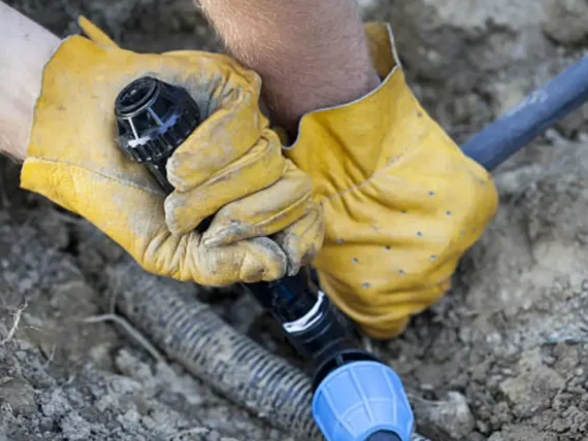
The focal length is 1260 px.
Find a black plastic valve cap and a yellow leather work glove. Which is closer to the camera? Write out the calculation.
Black plastic valve cap: at (154, 119), depth: about 66.8 cm
Yellow leather work glove: at (391, 199), depth: about 77.7 cm
Comparison: 66.8 < 77.7
Closer: black plastic valve cap
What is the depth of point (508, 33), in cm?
94.4
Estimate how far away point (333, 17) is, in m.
0.738
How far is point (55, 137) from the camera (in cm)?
71.2
